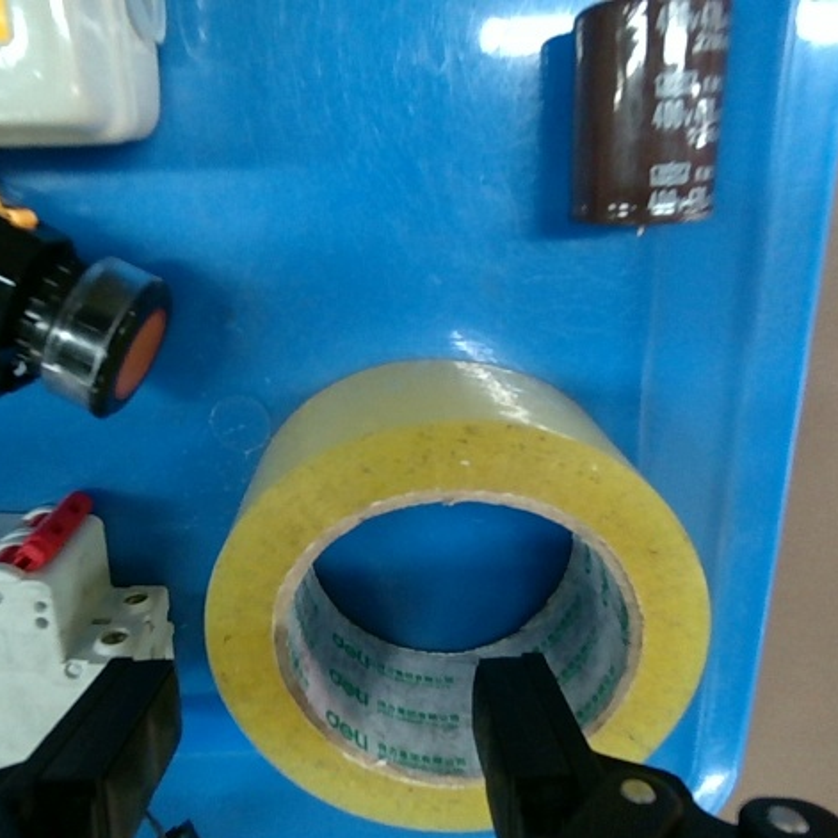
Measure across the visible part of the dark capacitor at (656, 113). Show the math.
True size ≈ 2.8 cm
Opposite edges: (576, 112), (722, 114)
Apparent size = sqrt((722 - 576)^2 + (114 - 112)^2) = 146 px
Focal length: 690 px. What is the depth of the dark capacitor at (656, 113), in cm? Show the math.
Depth = focal length * true size / apparent size = 690 * 2.8 / 146 = 13.2 cm
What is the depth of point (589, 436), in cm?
14.4
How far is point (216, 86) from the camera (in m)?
0.152
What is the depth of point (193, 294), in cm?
16.9
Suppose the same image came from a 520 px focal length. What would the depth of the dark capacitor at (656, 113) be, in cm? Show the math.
Depth = focal length * true size / apparent size = 520 * 2.8 / 146 = 10.0 cm
